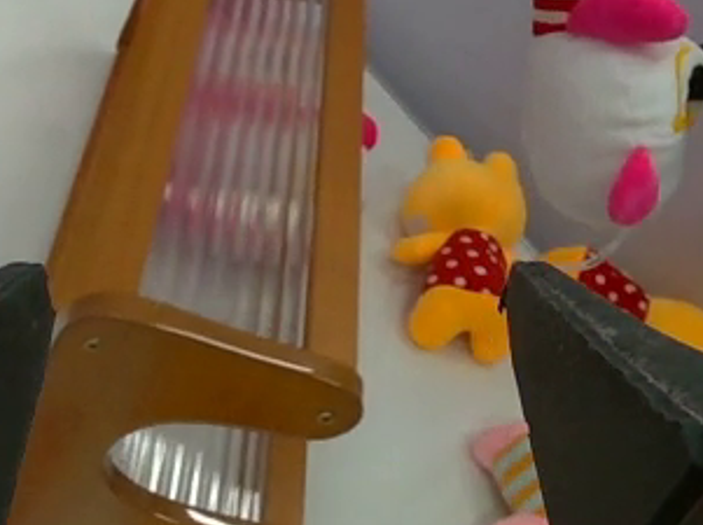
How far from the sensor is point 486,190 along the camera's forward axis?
2.622 feet

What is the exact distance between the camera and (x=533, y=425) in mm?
137

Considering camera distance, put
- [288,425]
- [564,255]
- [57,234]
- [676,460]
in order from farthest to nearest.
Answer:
[564,255], [57,234], [288,425], [676,460]

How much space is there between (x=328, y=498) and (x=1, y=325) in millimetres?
549

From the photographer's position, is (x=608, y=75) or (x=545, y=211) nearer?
(x=608, y=75)

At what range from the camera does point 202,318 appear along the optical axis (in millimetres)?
301

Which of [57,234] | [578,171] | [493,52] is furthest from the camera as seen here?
[493,52]

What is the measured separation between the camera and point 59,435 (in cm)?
34.2

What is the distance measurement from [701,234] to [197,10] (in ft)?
1.981

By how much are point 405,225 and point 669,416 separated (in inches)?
29.19

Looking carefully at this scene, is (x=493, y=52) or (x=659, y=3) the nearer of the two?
(x=659, y=3)

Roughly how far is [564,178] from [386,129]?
20.16 inches

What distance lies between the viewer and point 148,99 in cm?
37.2

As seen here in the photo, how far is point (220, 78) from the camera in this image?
1.352 feet

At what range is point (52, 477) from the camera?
36.8 centimetres

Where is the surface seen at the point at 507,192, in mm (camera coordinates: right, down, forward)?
(138, -63, 816)

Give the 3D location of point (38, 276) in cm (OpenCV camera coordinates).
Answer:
(-5.0, 0.2, 14.3)

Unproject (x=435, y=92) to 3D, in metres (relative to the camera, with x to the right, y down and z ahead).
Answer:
(0.091, -0.187, 0.992)

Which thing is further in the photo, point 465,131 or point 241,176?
point 465,131

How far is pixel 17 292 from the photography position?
0.131 meters

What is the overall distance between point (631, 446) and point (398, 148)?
83.4 cm

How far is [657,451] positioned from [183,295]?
0.262m

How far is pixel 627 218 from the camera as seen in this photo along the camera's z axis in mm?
414
